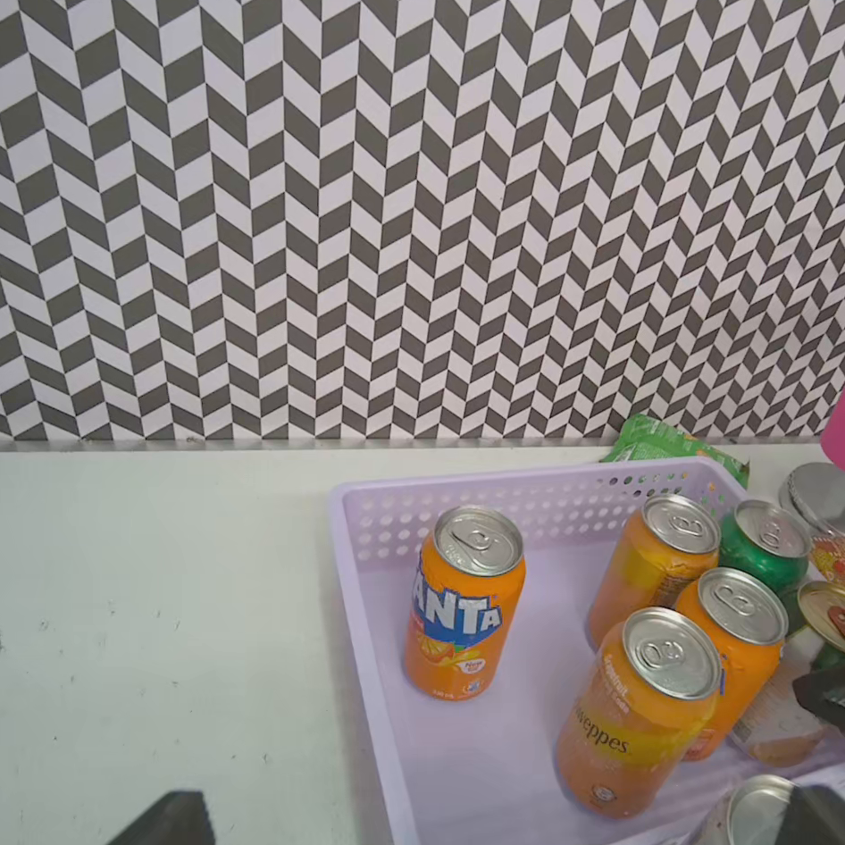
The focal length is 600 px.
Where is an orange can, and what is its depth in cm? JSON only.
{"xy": [640, 716], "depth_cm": 31.2}
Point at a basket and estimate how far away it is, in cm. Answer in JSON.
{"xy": [484, 816], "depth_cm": 35.4}
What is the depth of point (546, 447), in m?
0.617
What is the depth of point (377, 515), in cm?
43.4
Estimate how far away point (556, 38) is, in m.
0.448
